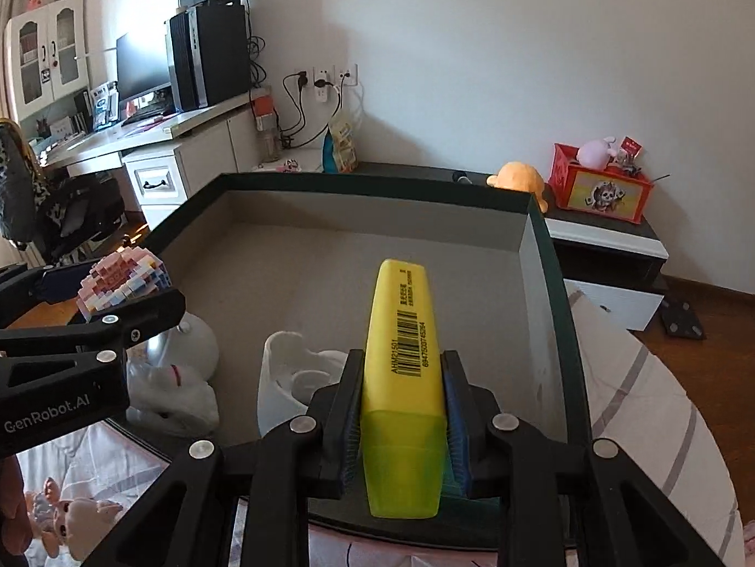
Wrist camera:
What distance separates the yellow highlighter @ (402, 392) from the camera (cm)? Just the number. 9.3
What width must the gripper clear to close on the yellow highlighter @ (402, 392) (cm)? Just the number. 2.4
